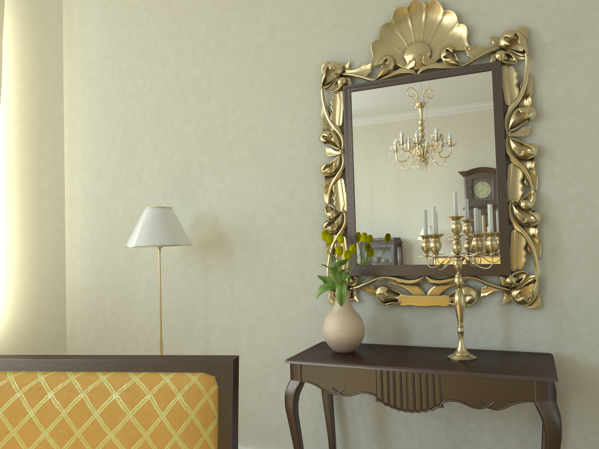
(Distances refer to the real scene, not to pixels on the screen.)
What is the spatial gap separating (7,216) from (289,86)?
2205 mm

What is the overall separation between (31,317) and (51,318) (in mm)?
129

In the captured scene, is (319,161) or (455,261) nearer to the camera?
(455,261)

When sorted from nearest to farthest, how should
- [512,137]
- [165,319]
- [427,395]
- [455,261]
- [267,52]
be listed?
1. [427,395]
2. [455,261]
3. [512,137]
4. [267,52]
5. [165,319]

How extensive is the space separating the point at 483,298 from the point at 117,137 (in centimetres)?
258

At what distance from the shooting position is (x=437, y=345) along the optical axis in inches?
105

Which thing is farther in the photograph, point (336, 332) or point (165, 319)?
point (165, 319)

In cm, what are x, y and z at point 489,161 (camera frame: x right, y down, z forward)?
(93, -31, 254)

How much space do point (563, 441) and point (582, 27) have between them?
1.94 m

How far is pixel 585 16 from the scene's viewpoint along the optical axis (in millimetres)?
2433

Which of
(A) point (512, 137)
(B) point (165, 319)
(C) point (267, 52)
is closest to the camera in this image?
(A) point (512, 137)

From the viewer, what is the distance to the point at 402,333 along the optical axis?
2748 millimetres

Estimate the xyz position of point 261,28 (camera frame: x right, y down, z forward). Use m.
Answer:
(-0.23, -1.18, 3.14)

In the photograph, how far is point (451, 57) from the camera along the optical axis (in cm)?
266

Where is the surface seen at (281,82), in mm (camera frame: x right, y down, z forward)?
(-109, -841, 3074)

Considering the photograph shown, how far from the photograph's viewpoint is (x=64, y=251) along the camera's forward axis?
3752 millimetres

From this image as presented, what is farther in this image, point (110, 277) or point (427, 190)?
point (110, 277)

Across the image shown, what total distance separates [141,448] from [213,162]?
2430 millimetres

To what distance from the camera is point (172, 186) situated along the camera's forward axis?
338cm

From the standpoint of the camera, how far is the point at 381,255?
108 inches

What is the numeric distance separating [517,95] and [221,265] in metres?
1.90

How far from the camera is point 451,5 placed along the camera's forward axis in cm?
268

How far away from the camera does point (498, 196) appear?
2.51m
